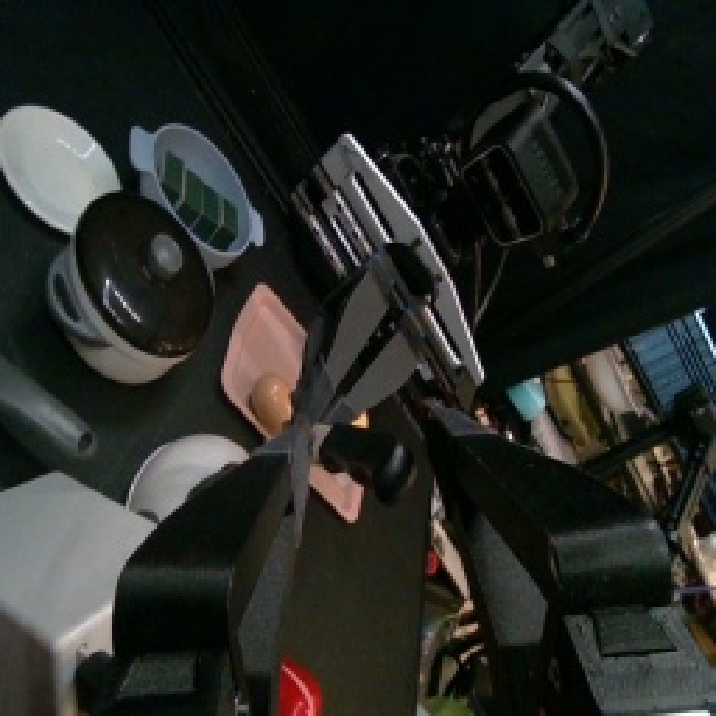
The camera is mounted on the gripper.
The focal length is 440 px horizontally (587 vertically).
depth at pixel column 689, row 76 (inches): 26
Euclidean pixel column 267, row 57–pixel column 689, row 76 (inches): 26
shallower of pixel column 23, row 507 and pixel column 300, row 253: pixel column 23, row 507
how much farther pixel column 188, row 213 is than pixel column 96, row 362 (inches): 4
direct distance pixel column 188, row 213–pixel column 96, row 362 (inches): 6
